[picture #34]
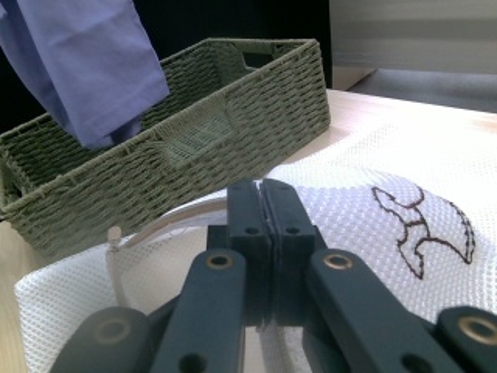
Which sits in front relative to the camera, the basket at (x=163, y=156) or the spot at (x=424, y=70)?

The basket at (x=163, y=156).

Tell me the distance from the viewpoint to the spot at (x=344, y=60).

1682 mm.

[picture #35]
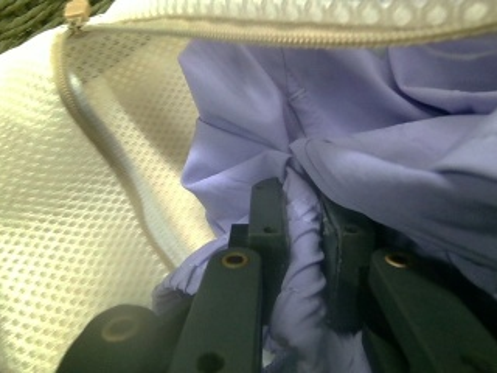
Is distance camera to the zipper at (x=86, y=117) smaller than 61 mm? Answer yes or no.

No.

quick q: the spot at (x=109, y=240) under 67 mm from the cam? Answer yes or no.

No.

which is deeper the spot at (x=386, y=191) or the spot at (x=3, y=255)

The spot at (x=3, y=255).

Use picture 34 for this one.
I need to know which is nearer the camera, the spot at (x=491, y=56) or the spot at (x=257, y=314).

The spot at (x=257, y=314).

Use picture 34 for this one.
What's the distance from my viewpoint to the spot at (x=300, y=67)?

405 mm.

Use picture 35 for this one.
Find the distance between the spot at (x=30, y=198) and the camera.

142 mm.

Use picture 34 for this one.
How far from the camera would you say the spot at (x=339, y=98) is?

531 mm.

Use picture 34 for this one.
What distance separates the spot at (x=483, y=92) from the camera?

1391 mm.

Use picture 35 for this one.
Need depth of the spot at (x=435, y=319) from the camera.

54 mm.

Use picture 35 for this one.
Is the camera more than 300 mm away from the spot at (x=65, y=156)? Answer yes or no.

No.

